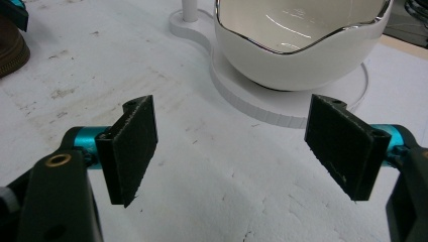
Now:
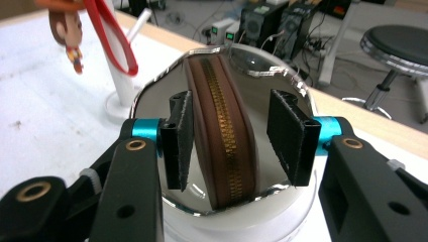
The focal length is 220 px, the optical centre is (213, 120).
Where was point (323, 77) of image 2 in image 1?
hidden
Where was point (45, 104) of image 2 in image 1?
[115, 21]
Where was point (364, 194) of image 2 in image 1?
on the gripper
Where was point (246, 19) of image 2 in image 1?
out of view
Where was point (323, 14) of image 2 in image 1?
out of view
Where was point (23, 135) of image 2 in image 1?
[103, 40]
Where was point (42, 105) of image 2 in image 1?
[113, 21]
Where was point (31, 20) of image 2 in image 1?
out of view
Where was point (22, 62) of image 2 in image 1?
out of view
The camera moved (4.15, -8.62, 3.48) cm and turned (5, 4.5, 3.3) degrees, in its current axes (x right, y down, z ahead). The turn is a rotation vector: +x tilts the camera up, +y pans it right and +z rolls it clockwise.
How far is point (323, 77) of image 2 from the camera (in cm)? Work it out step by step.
In image 1: hidden, so can't triangulate
Estimated depth ≈ 141.2 cm
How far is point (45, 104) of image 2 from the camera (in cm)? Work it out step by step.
In image 1: (115, 21)
Lens distortion: small
Corrected for the turn = (115, 21) rotated by (-5, -4.5, -3.3) degrees = (92, 46)
Shift in y = 46 - 104 = -58 px
Pixels from centre = 46 - 120 = -74 px
Depth = (focal length × move down - pixels from centre × move ahead) / shift = (220 × (-8.62) - (-74) × 3.48) / (-58) = (-1896.4 - (-257.52)) / (-58) = -1638.88 / (-58) = 28.3 cm
